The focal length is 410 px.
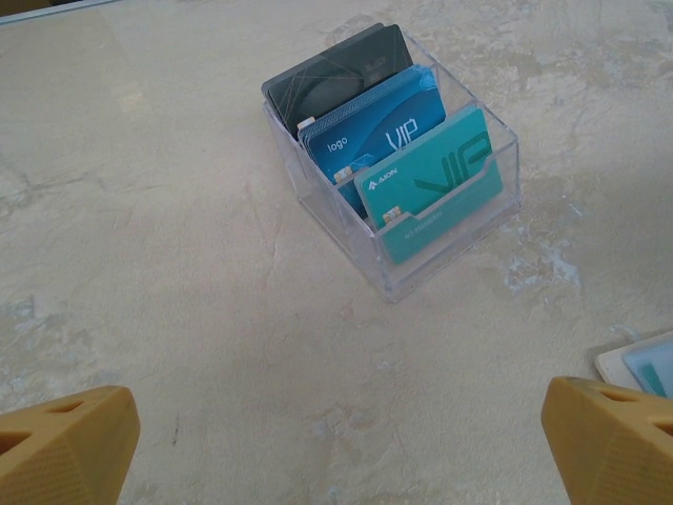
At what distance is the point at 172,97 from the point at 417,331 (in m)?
0.28

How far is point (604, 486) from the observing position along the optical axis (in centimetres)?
7.5

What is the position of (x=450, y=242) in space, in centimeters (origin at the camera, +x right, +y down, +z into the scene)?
(6.9, -0.4, 23.8)

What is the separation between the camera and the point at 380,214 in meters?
0.22

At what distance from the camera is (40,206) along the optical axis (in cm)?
29.2

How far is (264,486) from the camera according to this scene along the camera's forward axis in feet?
0.62

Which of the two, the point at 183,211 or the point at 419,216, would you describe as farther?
the point at 183,211

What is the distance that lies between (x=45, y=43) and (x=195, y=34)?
0.16 metres

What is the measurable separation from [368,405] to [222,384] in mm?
77

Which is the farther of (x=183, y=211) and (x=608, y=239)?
(x=183, y=211)

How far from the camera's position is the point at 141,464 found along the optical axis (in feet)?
0.65

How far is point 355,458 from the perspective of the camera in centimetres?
19.1

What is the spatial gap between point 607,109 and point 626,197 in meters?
0.08

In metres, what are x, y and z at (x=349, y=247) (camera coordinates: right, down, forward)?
(0.010, -0.001, 0.240)

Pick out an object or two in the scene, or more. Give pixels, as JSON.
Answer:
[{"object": "clear box", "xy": [442, 255]}]

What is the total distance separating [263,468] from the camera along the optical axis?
193mm

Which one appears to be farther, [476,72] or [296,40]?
[296,40]

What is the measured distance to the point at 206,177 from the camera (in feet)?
0.95
